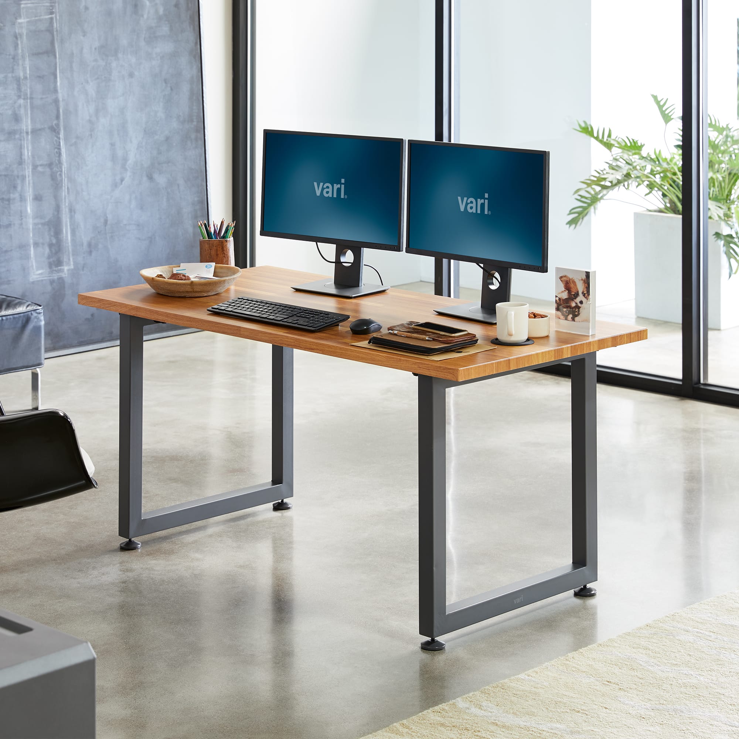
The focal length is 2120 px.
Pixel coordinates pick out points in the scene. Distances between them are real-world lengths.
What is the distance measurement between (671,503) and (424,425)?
2389mm

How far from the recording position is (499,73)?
35.8ft

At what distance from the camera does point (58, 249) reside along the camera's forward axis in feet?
37.3

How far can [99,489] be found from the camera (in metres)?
7.67

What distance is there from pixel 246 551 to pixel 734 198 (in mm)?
3832

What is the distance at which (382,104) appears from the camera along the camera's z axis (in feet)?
39.1

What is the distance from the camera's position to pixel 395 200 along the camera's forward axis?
21.0 feet

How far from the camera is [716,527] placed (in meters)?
6.85

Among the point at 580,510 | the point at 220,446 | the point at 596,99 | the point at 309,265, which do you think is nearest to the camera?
the point at 580,510

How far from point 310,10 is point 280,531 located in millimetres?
6266

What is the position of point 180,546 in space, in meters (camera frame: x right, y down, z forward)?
(-0.59, 0.56, 6.65)

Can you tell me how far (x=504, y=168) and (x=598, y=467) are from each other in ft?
8.36

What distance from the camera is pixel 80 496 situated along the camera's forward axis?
295 inches

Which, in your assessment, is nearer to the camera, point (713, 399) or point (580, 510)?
point (580, 510)

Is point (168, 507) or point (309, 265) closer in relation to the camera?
point (168, 507)

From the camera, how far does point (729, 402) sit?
968 centimetres

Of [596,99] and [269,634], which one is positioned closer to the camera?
[269,634]

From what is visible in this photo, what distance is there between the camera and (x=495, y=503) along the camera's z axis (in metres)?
7.34

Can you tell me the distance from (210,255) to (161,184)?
5.15 meters

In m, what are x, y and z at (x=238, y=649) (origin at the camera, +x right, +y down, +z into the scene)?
(-0.33, 0.69, 5.26)

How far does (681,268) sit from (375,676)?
5.32 m

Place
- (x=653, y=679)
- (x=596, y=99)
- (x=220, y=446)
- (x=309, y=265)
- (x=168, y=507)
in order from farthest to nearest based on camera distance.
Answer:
(x=309, y=265) > (x=596, y=99) > (x=220, y=446) > (x=168, y=507) > (x=653, y=679)

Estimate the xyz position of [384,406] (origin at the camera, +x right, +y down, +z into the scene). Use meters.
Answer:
(0.07, 0.17, 9.81)
